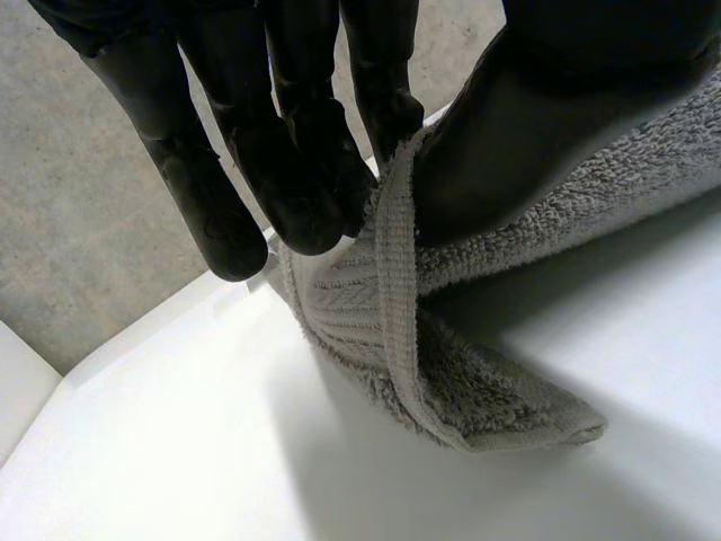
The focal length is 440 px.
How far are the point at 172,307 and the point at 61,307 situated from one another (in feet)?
0.549

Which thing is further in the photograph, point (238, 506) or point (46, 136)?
point (46, 136)

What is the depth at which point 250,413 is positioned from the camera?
228 mm

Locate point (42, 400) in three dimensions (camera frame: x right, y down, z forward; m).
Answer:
(-0.378, 0.150, 0.518)

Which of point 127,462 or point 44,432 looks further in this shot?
point 44,432

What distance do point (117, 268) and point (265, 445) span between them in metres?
0.503

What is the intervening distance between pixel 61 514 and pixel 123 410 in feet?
0.300

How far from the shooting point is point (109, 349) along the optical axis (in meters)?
0.555

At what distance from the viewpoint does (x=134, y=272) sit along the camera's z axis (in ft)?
1.993

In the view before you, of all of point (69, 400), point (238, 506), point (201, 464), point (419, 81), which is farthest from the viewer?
point (419, 81)

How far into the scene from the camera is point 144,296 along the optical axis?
2.029 feet

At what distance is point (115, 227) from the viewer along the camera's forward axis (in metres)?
0.588

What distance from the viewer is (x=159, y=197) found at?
1.960 feet

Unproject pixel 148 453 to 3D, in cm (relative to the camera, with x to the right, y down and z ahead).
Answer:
(-12.4, 10.4, 25.5)

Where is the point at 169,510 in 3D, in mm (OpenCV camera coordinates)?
(-87, 106, 198)

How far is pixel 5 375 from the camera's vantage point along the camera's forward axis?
49.7 centimetres

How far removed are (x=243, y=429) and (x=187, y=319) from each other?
0.277 m

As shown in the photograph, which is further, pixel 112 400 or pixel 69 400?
pixel 69 400

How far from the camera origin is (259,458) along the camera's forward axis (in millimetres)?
191

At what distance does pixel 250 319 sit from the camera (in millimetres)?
350

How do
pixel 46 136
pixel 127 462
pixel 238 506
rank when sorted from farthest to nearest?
pixel 46 136 > pixel 127 462 > pixel 238 506

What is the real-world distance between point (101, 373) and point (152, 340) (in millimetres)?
67

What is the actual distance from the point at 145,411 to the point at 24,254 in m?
0.394
